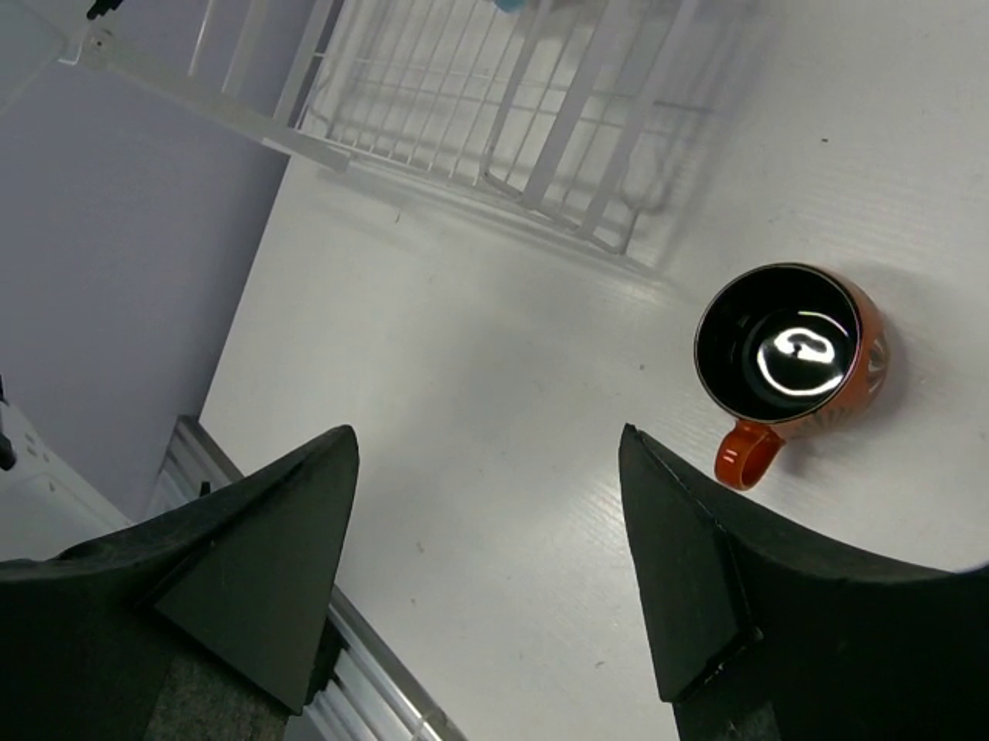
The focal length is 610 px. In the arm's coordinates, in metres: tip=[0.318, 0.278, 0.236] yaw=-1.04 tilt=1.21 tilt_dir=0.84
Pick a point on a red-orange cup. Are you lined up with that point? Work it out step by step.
Red-orange cup: pixel (791, 351)
Where the gripper would land if it went straight down: (766, 475)
Offset right in the image: about 0.023 m
Offset up in the image: about 0.059 m
Image right, in the arm's axes = (cos(yaw), sin(yaw)) = (cos(-1.04), sin(-1.04)) = (0.506, -0.862)
Image up, in the arm's axes = (-sin(yaw), cos(yaw)) = (0.862, 0.506)
Move = offset right * image right + offset up * image up = 0.023 * (0.506, -0.862) + 0.059 * (0.862, 0.506) = (0.062, 0.010) m
Goal = tip + move = (0.318, 0.278) + (0.062, 0.010) = (0.380, 0.288) m
Length of the move = sqrt(0.062^2 + 0.010^2) = 0.063 m
Lined up (within 0.02 m)? 0.063 >= 0.02, so no
